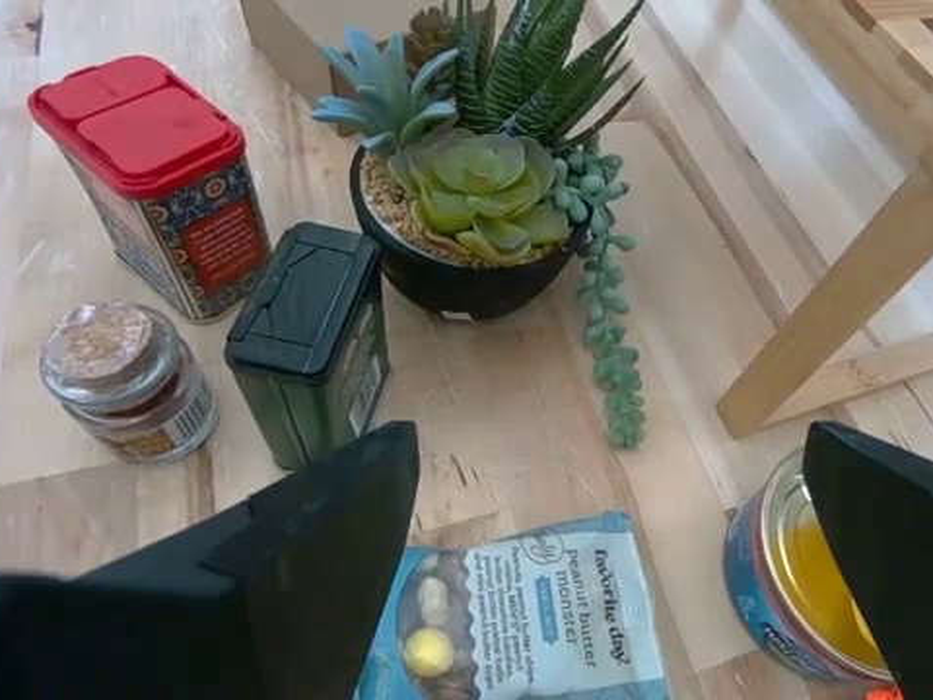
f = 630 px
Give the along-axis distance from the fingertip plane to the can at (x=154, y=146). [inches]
5.2 in.
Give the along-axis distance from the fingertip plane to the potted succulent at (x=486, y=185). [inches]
6.0 in.
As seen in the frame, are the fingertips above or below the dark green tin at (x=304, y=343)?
Below.
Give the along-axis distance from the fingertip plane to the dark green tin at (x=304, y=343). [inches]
3.2 in.
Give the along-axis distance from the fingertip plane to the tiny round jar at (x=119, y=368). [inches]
3.4 in.
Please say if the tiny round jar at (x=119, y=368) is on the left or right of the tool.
Left.
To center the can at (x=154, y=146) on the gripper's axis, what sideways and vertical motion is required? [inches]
Left: 5.9 in and up: 1.8 in.
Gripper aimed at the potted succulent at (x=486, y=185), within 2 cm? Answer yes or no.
No.
